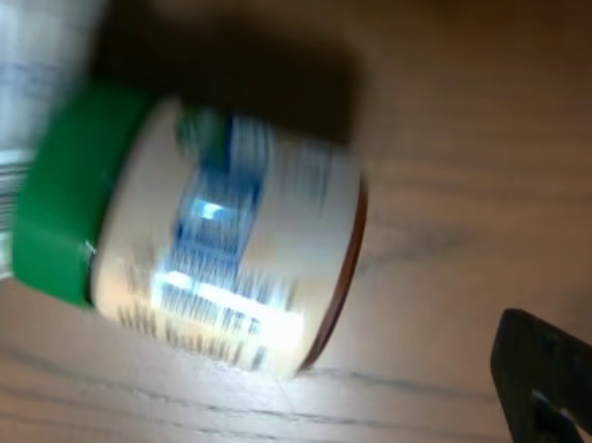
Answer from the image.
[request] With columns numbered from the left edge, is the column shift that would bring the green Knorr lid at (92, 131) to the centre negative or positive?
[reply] positive
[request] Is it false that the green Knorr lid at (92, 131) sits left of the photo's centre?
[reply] no
